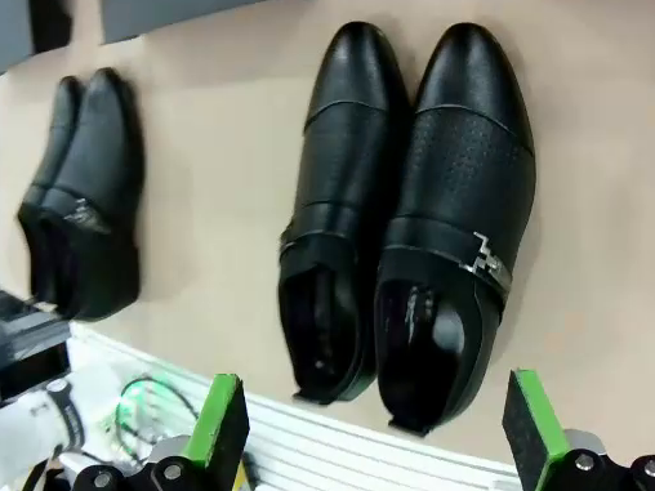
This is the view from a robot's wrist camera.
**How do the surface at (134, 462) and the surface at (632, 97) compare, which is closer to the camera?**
The surface at (632, 97)

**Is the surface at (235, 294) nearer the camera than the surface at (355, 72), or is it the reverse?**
The surface at (355, 72)

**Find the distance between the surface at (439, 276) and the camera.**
About 9.9 inches

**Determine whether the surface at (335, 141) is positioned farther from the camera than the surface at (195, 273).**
No

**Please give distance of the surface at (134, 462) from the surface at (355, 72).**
About 30.3 inches

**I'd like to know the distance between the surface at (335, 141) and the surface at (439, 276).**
About 4.6 inches

